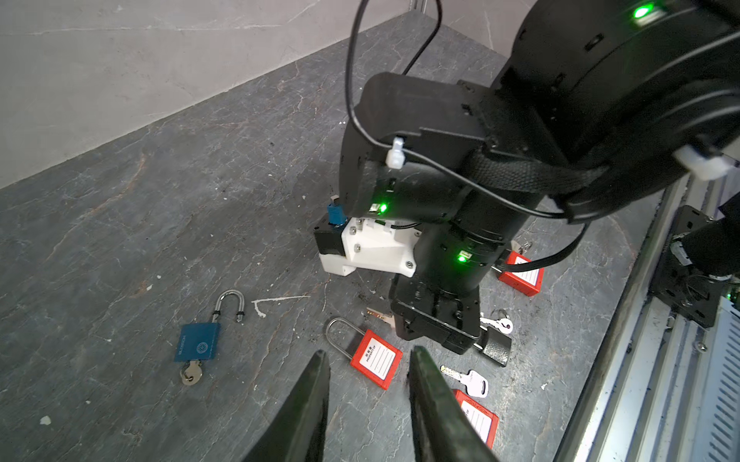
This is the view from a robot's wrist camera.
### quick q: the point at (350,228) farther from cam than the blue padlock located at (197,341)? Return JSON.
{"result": false}

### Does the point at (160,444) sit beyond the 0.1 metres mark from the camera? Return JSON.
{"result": true}

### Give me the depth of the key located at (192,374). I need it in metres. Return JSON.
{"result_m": 0.268}

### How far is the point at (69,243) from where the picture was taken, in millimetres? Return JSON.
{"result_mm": 334}

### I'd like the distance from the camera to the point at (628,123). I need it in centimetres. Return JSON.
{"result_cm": 10.0}

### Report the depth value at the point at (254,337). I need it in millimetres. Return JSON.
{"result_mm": 296}

